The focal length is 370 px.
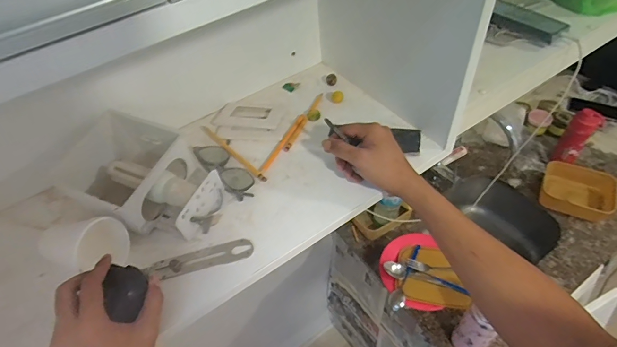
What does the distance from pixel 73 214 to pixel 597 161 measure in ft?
5.13

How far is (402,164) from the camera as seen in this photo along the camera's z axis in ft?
1.69

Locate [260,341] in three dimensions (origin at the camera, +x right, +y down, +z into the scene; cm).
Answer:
(-23.4, 81.9, 182.0)

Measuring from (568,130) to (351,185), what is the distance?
1105 mm

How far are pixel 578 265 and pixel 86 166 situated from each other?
1.28 m

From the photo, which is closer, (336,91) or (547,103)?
(336,91)

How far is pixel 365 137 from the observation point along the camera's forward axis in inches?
20.59

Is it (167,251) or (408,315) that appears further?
(408,315)

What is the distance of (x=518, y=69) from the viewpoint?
70.2cm

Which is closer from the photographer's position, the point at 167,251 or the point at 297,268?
the point at 167,251

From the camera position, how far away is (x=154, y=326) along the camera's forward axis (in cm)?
41.1

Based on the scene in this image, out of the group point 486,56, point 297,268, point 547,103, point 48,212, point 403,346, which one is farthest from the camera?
point 297,268

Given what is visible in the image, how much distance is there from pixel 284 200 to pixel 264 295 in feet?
4.78

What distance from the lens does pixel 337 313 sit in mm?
1718

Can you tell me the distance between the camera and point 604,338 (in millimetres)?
362

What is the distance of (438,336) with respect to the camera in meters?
1.00

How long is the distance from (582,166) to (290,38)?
3.751 ft

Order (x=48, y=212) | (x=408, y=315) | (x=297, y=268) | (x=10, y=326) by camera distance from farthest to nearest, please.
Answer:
(x=297, y=268), (x=408, y=315), (x=48, y=212), (x=10, y=326)

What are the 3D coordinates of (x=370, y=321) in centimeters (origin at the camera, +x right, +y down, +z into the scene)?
(23.9, 57.5, 144.8)

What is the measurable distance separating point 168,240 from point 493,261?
1.365 ft

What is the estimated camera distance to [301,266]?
1.91 metres

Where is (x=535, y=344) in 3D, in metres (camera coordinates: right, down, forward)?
(0.234, 0.177, 0.385)

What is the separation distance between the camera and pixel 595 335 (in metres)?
0.36
